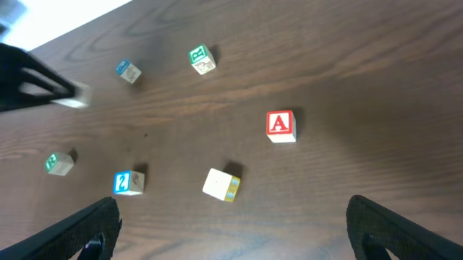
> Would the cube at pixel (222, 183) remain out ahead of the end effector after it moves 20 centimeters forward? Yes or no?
no
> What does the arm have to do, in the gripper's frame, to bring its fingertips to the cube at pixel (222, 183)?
left: 0.9 centimeters, down: 10.2 centimeters and forward: 15.4 centimeters
